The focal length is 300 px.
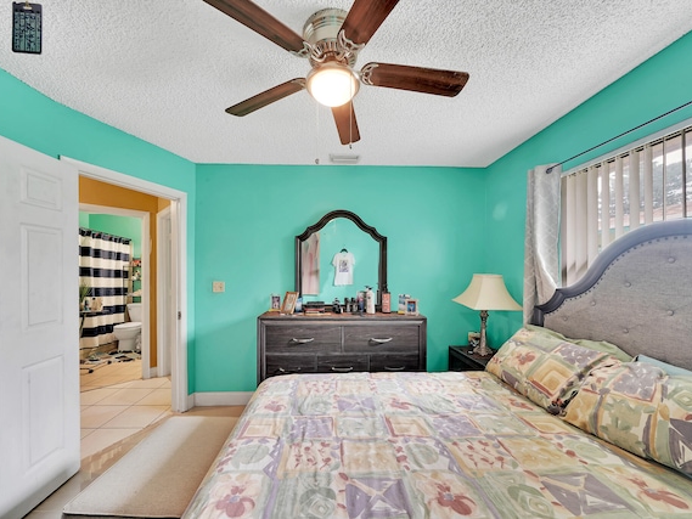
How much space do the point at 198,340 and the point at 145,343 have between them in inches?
42.1

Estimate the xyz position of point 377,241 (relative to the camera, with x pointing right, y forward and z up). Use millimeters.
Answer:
(322, 3188, 191)

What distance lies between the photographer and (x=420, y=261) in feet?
10.6

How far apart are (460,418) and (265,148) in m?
2.51

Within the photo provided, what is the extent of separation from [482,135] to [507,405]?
1.97 meters

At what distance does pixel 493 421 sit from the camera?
1417 mm

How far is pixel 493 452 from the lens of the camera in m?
1.17

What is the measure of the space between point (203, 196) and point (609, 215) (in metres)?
3.31

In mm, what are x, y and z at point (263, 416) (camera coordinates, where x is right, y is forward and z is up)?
(-401, 1437, -754)

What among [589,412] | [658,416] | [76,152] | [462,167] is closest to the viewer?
[658,416]

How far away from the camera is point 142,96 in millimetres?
1850

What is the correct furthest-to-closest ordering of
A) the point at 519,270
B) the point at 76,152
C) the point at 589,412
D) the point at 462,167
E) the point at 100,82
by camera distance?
the point at 462,167
the point at 519,270
the point at 76,152
the point at 100,82
the point at 589,412

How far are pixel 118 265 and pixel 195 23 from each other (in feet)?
16.6

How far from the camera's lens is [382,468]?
107 centimetres

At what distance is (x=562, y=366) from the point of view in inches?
62.3

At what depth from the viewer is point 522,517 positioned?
0.86m

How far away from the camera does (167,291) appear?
3643 mm

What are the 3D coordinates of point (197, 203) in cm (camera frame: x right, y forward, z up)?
(-155, 309, 58)

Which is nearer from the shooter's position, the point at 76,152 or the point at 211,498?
the point at 211,498

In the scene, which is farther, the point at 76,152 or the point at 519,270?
the point at 519,270

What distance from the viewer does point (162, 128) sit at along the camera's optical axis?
2273mm

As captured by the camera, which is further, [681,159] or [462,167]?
[462,167]

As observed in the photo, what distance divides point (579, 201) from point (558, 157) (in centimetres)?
38
